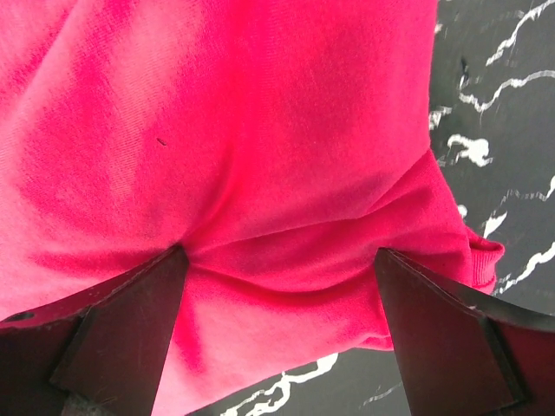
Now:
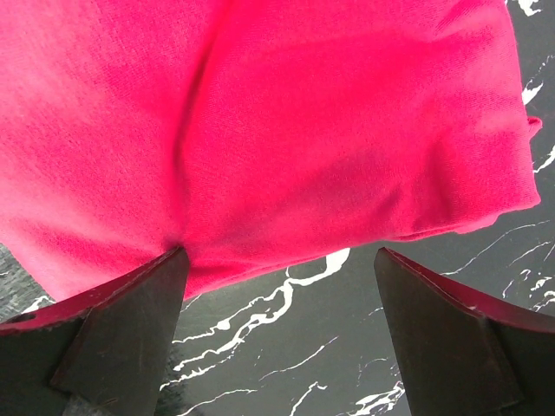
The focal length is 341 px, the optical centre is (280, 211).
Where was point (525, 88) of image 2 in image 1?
[491, 219]
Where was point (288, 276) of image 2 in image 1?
[284, 375]
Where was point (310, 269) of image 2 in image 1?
[304, 369]
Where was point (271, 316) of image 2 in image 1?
[273, 405]
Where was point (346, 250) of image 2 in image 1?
[334, 355]
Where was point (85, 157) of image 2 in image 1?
hidden
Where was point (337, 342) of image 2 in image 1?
out of view
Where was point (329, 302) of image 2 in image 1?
[325, 395]
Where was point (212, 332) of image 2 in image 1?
out of view
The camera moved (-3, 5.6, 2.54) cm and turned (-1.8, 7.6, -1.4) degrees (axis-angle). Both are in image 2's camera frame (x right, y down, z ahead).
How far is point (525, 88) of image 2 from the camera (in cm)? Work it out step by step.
In image 1: (491, 219)
Lens distortion: small
With the camera's turn undone = (491, 219) rotated by (1.8, -7.6, 1.4) degrees = (433, 212)
Shift in y = 212 - 88 = 124 px
Pixels from centre = 212 - 211 = 1 px
Depth = (focal length * move down - pixels from centre * move ahead) / shift = (341 * 5.6 - 1 * 2.54) / 124 = (1909.6 - 2.54) / 124 = 1907.06 / 124 = 15.4 cm
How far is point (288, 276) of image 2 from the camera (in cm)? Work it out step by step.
In image 1: (284, 375)
Lens distortion: small
With the camera's turn undone = (284, 375) rotated by (1.8, -7.6, 1.4) degrees = (235, 363)
Shift in y = 363 - 276 = 87 px
Pixels from centre = 363 - 211 = 152 px
Depth = (focal length * move down - pixels from centre * move ahead) / shift = (341 * 5.6 - 152 * 2.54) / 87 = (1909.6 - 386.08) / 87 = 1523.52 / 87 = 17.5 cm
